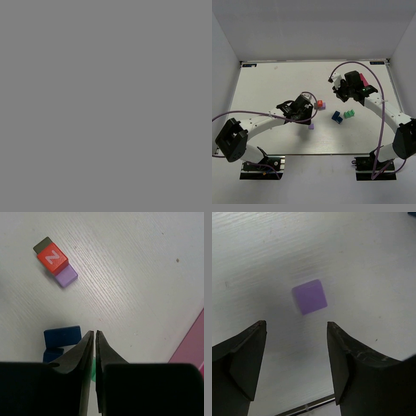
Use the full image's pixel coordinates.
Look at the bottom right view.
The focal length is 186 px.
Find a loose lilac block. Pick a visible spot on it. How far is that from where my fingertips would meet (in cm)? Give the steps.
Where the fingertips would meet: pixel (295, 325), depth ≈ 14.9 cm
Loose lilac block: pixel (309, 297), depth ≈ 20.0 cm
Ahead = object depth - fingertip depth = 20.0 - 14.9 = 5.1 cm
Right of the fingertips ≈ 1.3 cm
Down from the fingertips ≈ -2.5 cm
Straight-line distance = √(ahead² + right² + down²) = √(5.1² + 1.3² + (-2.5)²) = 5.8 cm
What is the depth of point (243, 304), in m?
0.200
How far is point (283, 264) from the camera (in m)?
0.192
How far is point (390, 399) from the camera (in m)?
0.048
